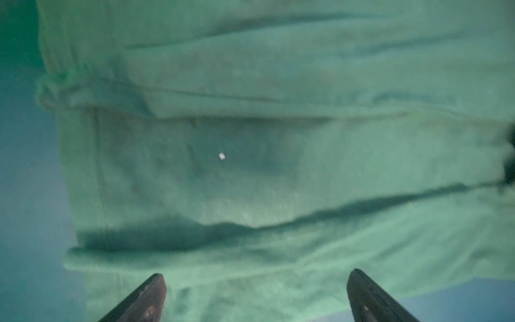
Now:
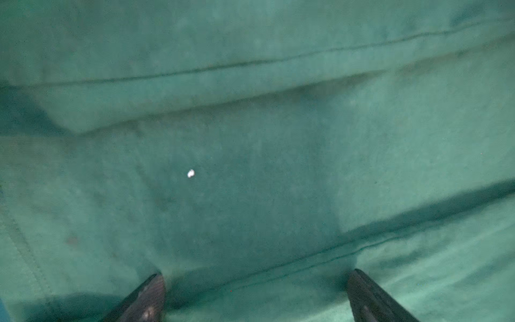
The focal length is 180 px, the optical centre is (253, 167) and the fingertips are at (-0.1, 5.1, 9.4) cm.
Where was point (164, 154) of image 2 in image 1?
[207, 141]
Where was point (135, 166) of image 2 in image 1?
[187, 146]
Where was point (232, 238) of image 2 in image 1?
[238, 203]
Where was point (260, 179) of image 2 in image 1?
[262, 167]
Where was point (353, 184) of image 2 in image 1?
[316, 181]
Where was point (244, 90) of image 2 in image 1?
[264, 113]
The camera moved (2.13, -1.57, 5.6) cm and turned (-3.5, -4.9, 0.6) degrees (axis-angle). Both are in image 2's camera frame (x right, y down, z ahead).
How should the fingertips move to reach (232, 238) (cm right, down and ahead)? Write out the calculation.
Same point in image 1: (238, 203)
Lens distortion: small
Corrected for the turn = (238, 203) rotated by (3.5, 4.9, -0.6) degrees = (254, 192)
Shift in y = 192 − 238 = -46 px
Pixels from centre = 192 − 167 = 25 px
Depth = (focal length × move down − pixels from centre × move ahead) / shift = (180 × (-1.57) − 25 × 5.6) / (-46) = (-282.6 − 140) / (-46) = -422.6 / (-46) = 9.2 cm
Right of the camera ≈ -1.1 cm
Down from the camera ≈ 3.4 cm
From the fingertips = (right, down, depth) − fingertips = (-1.1, 3.4, 9.2) − (-0.1, 5.1, 9.4) = (-1.0, -1.7, -0.2) cm
Between the fingers? maybe
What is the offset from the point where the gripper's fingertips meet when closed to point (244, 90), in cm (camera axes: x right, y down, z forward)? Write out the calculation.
Same point in image 1: (264, 113)
Lens distortion: small
Corrected for the turn = (264, 113) rotated by (3.5, 4.9, -0.6) degrees = (279, 100)
Shift in x = 279 − 244 = 35 px
Pixels from centre = 279 − 253 = 26 px
Depth = (focal length × move right − pixels from centre × move ahead) / shift = (180 × 2.13 − 26 × 5.6) / 35 = (383.4 − 145.6) / 35 = 237.8 / 35 = 6.8 cm
Right of the camera ≈ -0.4 cm
Down from the camera ≈ -2.7 cm
From the fingertips = (right, down, depth) − fingertips = (-0.4, -2.7, 6.8) − (-0.1, 5.1, 9.4) = (-0.3, -7.8, -2.6) cm
Between the fingers? no
